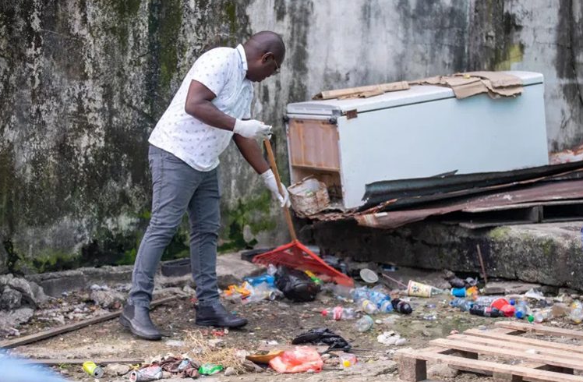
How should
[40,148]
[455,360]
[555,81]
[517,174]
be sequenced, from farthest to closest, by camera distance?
[555,81], [517,174], [40,148], [455,360]

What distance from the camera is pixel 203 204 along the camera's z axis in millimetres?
6051

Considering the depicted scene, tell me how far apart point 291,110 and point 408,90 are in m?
0.95

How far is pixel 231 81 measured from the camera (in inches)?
227

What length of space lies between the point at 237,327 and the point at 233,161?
1.79 meters

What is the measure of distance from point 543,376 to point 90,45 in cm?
385

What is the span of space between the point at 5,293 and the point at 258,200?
2.24 metres

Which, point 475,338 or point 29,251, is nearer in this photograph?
point 475,338

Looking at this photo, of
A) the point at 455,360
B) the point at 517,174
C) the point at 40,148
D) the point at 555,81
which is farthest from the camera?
the point at 555,81

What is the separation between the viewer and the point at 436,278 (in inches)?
290

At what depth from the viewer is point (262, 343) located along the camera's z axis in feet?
19.0

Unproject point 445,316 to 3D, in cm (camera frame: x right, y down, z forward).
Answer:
(102, 83, 646)

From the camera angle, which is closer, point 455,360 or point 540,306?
point 455,360

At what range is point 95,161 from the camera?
6.72 meters

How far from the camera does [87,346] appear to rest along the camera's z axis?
5625mm

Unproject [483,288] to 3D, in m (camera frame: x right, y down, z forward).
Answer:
(1.39, 0.71, 7.03)

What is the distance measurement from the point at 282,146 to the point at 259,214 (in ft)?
1.88

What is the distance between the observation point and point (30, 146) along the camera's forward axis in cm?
640

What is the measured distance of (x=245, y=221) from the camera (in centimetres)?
761

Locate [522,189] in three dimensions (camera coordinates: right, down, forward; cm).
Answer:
(182, -2, 766)

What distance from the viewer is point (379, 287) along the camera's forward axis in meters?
7.31

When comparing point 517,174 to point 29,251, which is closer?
point 29,251

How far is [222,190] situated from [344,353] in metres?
2.29
